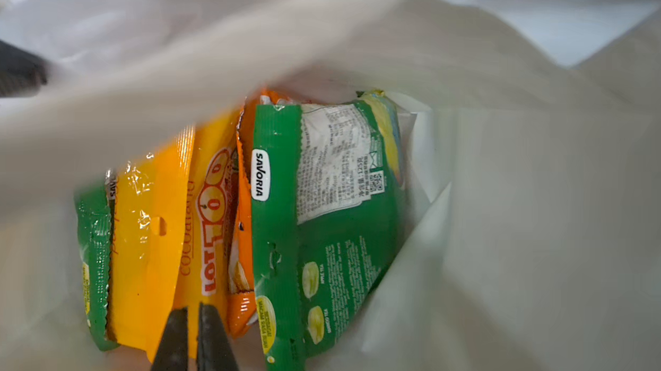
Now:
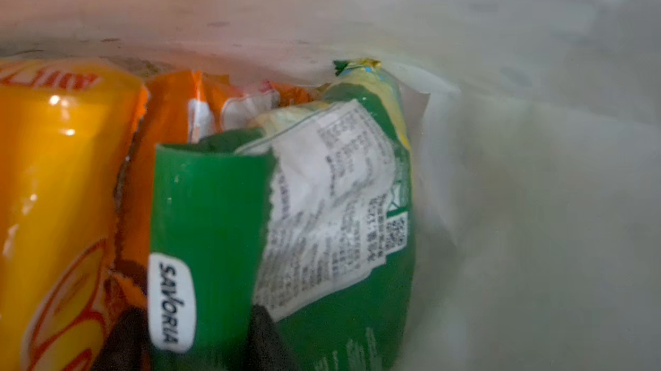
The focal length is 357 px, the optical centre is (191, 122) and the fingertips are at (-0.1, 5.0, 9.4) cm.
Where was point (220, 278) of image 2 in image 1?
[281, 165]
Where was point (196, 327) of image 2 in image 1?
[270, 188]
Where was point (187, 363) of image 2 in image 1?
[266, 207]
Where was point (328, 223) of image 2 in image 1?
[333, 166]
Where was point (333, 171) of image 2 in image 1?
[332, 132]
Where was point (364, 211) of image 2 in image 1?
[355, 165]
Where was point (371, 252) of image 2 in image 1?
[360, 190]
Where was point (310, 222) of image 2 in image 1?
[321, 157]
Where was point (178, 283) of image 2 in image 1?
[263, 162]
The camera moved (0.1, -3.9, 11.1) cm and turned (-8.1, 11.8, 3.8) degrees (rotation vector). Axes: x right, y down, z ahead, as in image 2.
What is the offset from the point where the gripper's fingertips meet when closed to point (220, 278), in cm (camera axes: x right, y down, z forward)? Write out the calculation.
Match in image 1: (281, 165)
Lens distortion: small
Without the rotation = (281, 165) rotated by (8.1, -11.8, -3.8) degrees = (206, 110)
Parallax in y = 110 − 278 = -168 px
Pixels from centre = 110 − 122 = -12 px
Depth = (focal length × move down − pixels from centre × move ahead) / parallax = (357 × (-3.9) − (-12) × 11.1) / (-168) = (-1392.3 − (-133.2)) / (-168) = -1259.1 / (-168) = 7.5 cm
Right of the camera ≈ 0.6 cm
Down from the camera ≈ 3.0 cm
From the fingertips = (right, down, depth) − fingertips = (0.6, 3.0, 7.5) − (-0.1, 5.0, 9.4) = (0.7, -2.0, -1.9) cm
Between the fingers? no
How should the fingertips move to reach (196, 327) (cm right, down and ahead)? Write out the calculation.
Match in image 1: (270, 188)
Lens distortion: small
Without the rotation = (270, 188) rotated by (8.1, -11.8, -3.8) degrees = (197, 133)
Parallax in y = 133 − 327 = -194 px
Pixels from centre = 133 − 122 = 11 px
Depth = (focal length × move down − pixels from centre × move ahead) / parallax = (357 × (-3.9) − 11 × 11.1) / (-194) = (-1392.3 − 122.1) / (-194) = -1514.4 / (-194) = 7.8 cm
Right of the camera ≈ 0.1 cm
Down from the camera ≈ 4.2 cm
From the fingertips = (right, down, depth) − fingertips = (0.1, 4.2, 7.8) − (-0.1, 5.0, 9.4) = (0.2, -0.8, -1.6) cm
Between the fingers? maybe
